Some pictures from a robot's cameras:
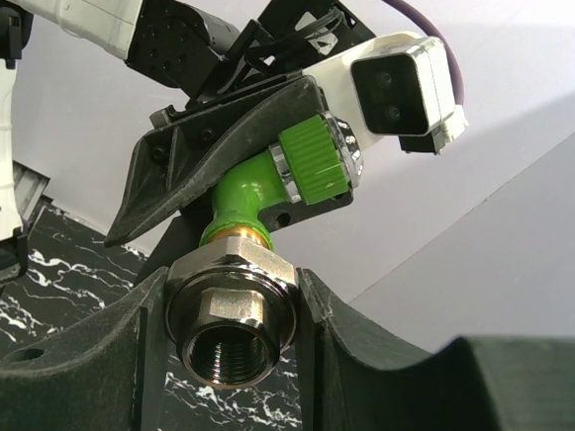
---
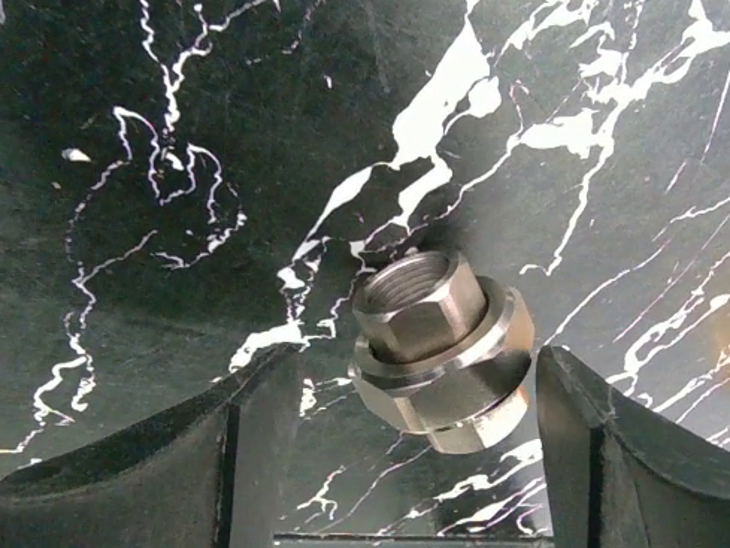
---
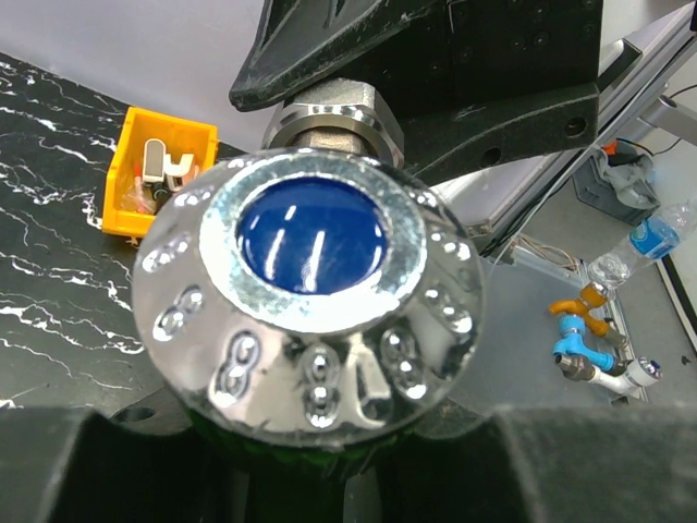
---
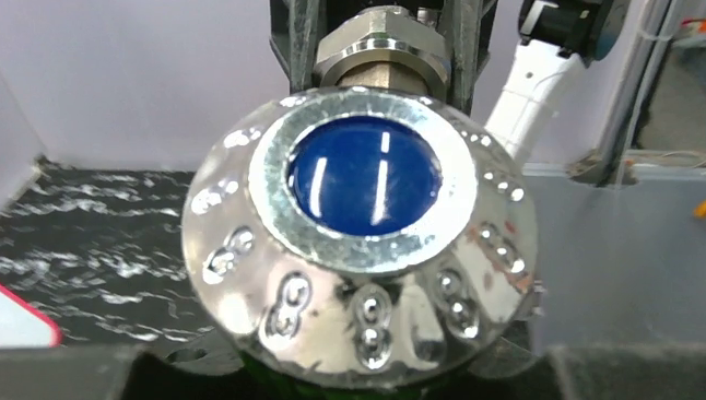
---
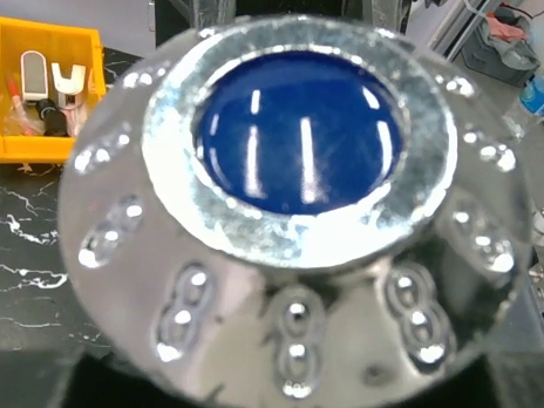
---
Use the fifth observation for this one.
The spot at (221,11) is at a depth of 105 millimetres.
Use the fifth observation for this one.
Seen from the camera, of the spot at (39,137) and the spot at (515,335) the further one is the spot at (515,335).
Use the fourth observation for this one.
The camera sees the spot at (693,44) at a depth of 2681 millimetres.
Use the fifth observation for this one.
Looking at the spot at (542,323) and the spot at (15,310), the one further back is the spot at (542,323).
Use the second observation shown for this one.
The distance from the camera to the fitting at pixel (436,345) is 135 millimetres.
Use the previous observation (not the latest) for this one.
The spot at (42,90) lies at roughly 839 millimetres from the camera.
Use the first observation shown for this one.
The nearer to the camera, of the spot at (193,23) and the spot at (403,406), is the spot at (403,406).
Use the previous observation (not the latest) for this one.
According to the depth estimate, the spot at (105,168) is 884 millimetres from the camera.
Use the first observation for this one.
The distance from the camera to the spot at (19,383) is 47 millimetres.
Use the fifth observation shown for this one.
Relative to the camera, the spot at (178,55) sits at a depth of 73 millimetres.
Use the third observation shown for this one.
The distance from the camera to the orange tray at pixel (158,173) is 615 millimetres.
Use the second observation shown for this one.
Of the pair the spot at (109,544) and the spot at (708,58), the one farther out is the spot at (708,58).
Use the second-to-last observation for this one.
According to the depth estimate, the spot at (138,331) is 604 millimetres from the camera.
